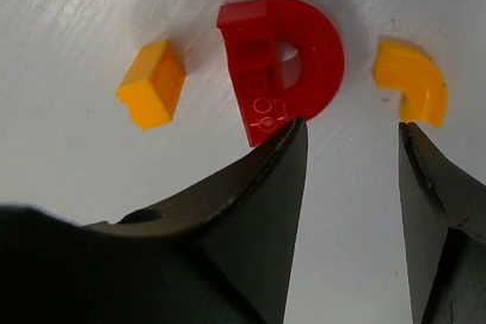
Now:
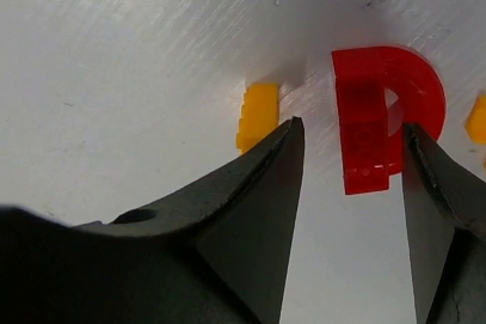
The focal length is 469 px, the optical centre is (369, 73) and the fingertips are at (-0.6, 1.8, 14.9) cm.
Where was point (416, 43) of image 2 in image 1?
out of view
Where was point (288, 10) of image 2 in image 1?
out of view
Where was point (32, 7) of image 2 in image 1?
out of view
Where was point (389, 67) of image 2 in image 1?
[282, 17]
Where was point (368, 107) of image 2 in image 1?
[260, 56]
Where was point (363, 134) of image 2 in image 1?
[256, 83]
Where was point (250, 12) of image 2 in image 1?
out of view
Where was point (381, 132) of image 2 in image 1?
[277, 80]
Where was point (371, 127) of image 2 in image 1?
[264, 76]
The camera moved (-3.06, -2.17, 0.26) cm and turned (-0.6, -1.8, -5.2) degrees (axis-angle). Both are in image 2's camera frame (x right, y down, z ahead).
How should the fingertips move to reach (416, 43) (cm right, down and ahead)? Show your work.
Same point in image 1: out of view, so can't triangulate
Estimated depth ≈ 16.4 cm
Right of the camera = (x − centre x) × depth ÷ focal length = (416 − 369) × 16.4 ÷ 469 = 1.6 cm
Down from the camera = (y − centre y) × depth ÷ focal length = (43 − 73) × 16.4 ÷ 469 = -1.0 cm
From the fingertips = (right, down, depth) − fingertips = (1.6, -1.0, 16.4) − (-0.6, 1.8, 14.9) = (2.2, -2.8, 1.5) cm
Between the fingers? no
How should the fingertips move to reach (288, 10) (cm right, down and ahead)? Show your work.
Same point in image 1: out of view, so can't triangulate
Estimated depth ≈ 15.1 cm
Right of the camera = (x − centre x) × depth ÷ focal length = (288 − 369) × 15.1 ÷ 469 = -2.6 cm
Down from the camera = (y − centre y) × depth ÷ focal length = (10 − 73) × 15.1 ÷ 469 = -2.0 cm
From the fingertips = (right, down, depth) − fingertips = (-2.6, -2.0, 15.1) − (-0.6, 1.8, 14.9) = (-2.0, -3.8, 0.2) cm
Between the fingers? no
